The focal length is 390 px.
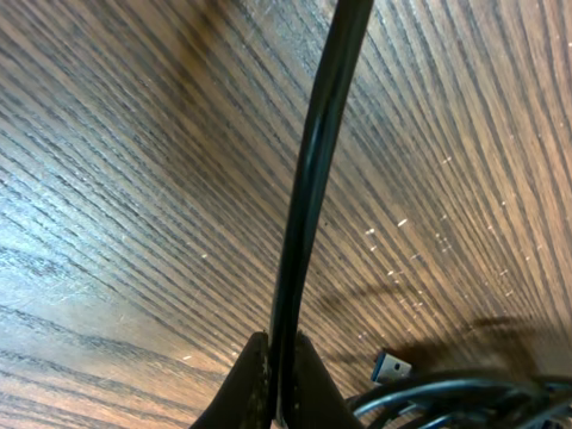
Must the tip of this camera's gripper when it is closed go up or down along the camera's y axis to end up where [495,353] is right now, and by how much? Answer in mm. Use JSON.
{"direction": "down", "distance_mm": 27}

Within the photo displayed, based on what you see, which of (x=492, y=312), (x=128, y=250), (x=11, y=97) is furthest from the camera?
(x=492, y=312)

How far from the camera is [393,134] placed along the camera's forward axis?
106 mm

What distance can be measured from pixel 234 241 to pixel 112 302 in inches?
1.59

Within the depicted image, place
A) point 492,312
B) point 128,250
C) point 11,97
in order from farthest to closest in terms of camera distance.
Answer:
point 492,312
point 128,250
point 11,97

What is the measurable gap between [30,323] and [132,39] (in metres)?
0.085

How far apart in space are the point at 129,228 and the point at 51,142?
28 mm

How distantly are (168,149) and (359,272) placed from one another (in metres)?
0.072

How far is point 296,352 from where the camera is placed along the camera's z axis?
0.080 m

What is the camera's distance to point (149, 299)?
11.5 cm

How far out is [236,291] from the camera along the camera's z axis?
121 millimetres

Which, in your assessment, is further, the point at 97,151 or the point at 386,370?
the point at 386,370

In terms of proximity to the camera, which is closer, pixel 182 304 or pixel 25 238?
pixel 25 238

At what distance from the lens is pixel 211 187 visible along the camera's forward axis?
0.102m

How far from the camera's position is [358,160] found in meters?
0.108

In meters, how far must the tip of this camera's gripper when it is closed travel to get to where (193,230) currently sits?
0.040

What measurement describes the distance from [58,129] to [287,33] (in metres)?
0.057

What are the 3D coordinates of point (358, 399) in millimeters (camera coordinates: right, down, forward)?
(30, 77, 160)

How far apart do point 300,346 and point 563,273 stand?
0.126 meters

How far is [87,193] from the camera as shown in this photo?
96 mm

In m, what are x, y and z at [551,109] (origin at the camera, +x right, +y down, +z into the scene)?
(0.078, -0.031, 0.113)

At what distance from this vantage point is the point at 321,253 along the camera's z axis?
120mm

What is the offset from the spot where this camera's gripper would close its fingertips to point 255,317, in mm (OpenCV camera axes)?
(-8, 0, 32)

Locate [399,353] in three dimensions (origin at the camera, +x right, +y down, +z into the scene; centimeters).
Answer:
(4.5, 5.5, 15.3)

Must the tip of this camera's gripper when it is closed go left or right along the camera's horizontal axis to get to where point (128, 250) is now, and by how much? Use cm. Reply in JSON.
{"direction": "left", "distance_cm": 4.2}

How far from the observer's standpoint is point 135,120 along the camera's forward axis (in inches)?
3.55

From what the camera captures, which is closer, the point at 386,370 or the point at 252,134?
the point at 252,134
